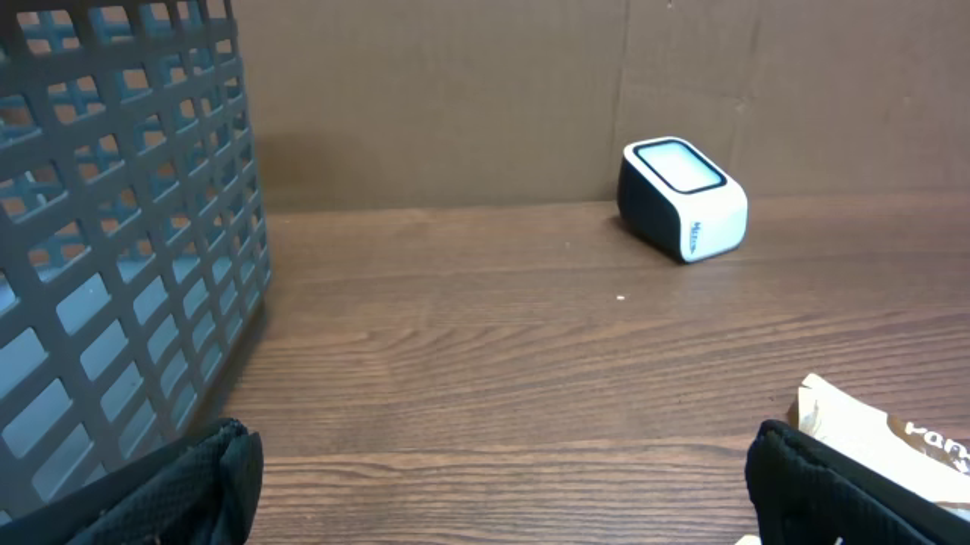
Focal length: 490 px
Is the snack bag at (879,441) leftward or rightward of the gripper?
Right.
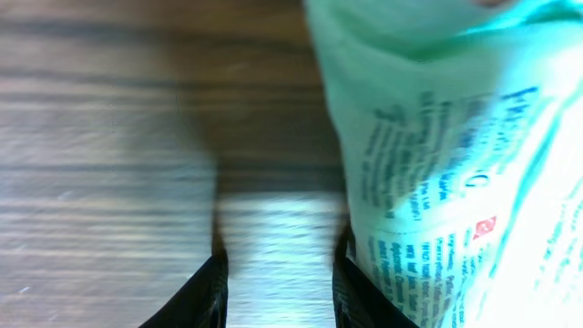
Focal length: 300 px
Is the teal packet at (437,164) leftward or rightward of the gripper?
Right.
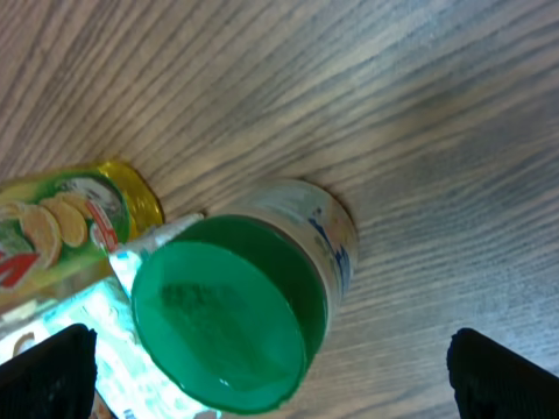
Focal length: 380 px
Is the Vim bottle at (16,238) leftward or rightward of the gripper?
Left.
